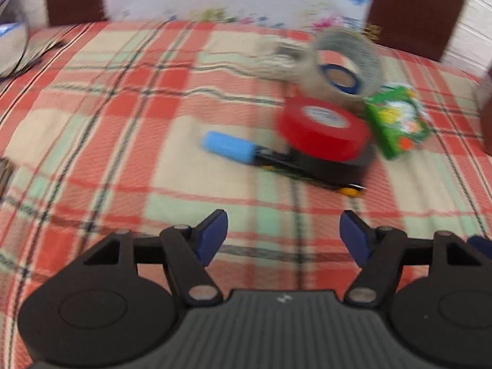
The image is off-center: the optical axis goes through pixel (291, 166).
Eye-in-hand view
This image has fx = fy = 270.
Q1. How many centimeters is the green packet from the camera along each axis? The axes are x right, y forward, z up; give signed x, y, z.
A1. 11.3, 24.8, 3.3

